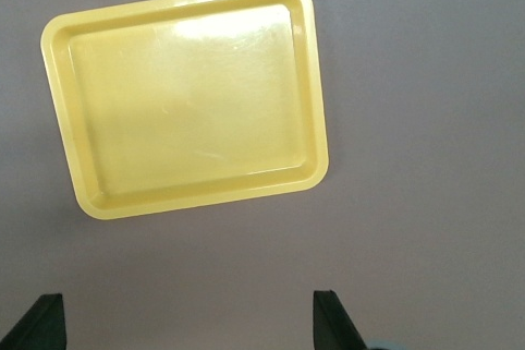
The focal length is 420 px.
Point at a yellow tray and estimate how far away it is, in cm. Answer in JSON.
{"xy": [193, 111], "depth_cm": 55.6}
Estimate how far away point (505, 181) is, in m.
0.578
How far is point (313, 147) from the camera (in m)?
0.554
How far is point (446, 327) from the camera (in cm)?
62.6
